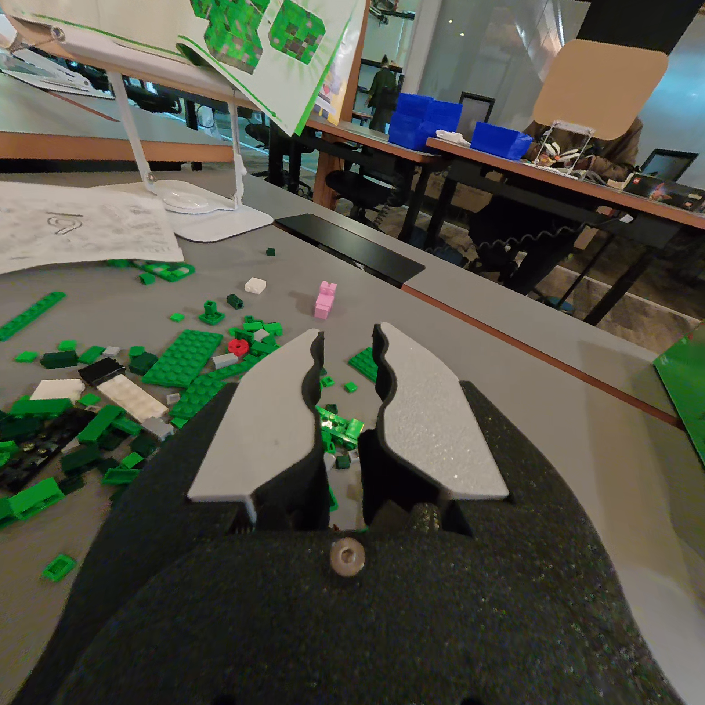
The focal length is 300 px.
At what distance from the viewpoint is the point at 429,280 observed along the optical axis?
1.485 ft

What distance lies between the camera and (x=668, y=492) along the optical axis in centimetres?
23.6

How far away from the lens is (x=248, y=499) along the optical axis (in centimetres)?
6.2

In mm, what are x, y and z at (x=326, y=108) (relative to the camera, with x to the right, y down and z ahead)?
(-32, -305, 370)

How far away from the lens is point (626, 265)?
3.409 metres

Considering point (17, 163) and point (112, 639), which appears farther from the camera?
point (17, 163)

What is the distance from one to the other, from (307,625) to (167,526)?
34 mm

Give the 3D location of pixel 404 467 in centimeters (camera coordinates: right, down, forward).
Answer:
(1.2, 2.7, 6.8)

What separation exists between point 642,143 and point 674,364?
3522 mm

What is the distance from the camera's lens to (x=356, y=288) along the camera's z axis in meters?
0.382

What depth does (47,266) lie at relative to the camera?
284 millimetres

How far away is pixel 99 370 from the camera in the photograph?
0.201 metres

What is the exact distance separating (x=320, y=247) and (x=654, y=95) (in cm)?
372.7

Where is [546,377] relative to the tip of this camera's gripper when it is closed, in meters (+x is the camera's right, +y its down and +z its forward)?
(0.214, 0.037, 0.179)

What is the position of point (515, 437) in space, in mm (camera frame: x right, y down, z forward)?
(42, 22, 76)

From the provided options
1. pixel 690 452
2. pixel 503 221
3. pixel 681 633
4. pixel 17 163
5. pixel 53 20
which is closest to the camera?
pixel 681 633

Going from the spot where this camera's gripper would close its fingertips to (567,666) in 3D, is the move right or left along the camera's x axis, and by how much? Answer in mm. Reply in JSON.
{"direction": "right", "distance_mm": 30}

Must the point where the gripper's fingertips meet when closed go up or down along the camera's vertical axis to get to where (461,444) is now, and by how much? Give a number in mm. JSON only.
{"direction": "down", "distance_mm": 32}

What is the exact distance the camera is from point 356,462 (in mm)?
199

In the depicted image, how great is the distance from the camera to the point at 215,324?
0.890ft

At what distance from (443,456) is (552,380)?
316 millimetres

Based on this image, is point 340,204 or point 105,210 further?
point 340,204

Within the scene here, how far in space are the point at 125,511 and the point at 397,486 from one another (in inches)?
2.28

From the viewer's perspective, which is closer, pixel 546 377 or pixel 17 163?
pixel 546 377

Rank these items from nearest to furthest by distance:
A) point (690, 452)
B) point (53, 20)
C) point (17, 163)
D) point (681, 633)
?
point (681, 633)
point (690, 452)
point (53, 20)
point (17, 163)

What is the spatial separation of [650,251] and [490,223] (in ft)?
2.406

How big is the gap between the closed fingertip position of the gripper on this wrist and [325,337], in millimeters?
151
